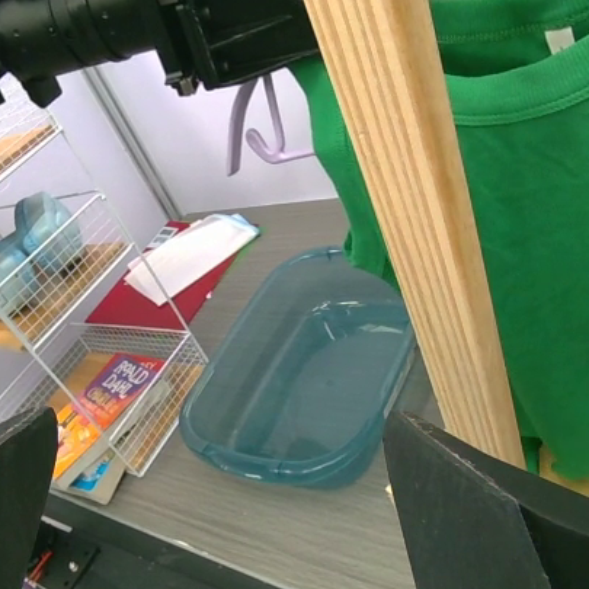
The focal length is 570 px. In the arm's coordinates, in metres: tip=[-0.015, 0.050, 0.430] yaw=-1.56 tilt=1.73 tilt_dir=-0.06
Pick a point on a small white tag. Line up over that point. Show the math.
Small white tag: pixel (560, 38)
Where the gripper would land: below the picture
Gap right in the picture: about 0.160 m
Gap up in the picture: about 0.183 m
Picture right, in the arm's axes = (cos(yaw), sin(yaw)) = (cos(-1.56), sin(-1.56)) = (0.011, -1.000)
Picture up, in the arm's axes = (-sin(yaw), cos(yaw)) = (1.000, 0.011)
Move = gap right * picture right + gap up * picture up = 0.160 * (0.011, -1.000) + 0.183 * (1.000, 0.011) = (0.185, -0.158) m
New position = tip + move = (-0.015, 0.050) + (0.185, -0.158) = (0.170, -0.108) m
Length of the move = sqrt(0.185^2 + (-0.158)^2) = 0.243 m
Lined up already (within 0.02 m)? 0.243 >= 0.02, so no
